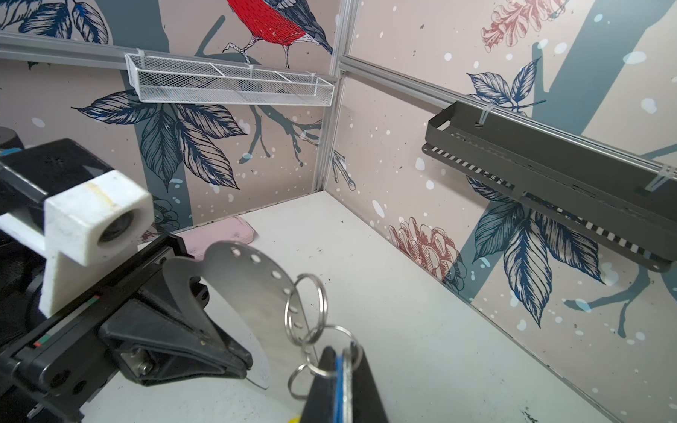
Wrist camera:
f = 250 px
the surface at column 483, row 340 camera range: 0.580m
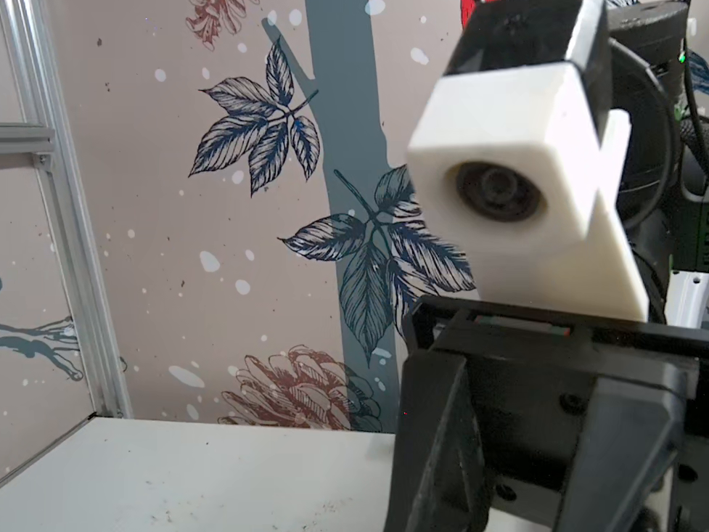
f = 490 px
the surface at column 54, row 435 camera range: 0.809m
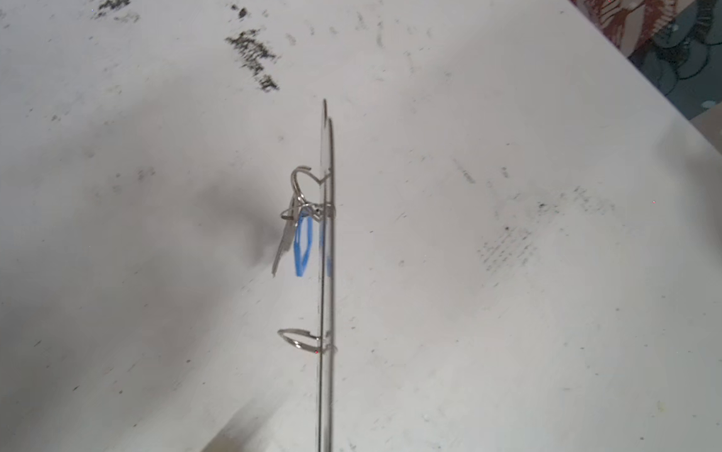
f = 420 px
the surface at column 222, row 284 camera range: 0.225m
